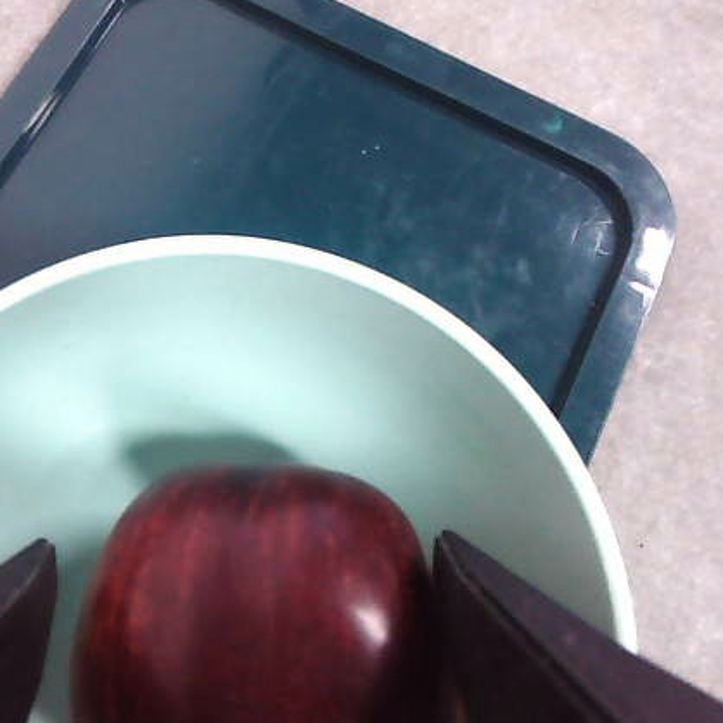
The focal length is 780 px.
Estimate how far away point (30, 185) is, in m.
0.195
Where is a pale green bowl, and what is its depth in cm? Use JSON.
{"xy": [203, 351], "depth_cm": 15.9}
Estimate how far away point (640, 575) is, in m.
0.178
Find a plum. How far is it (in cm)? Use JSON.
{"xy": [260, 620], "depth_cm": 10.1}
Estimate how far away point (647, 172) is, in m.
0.201
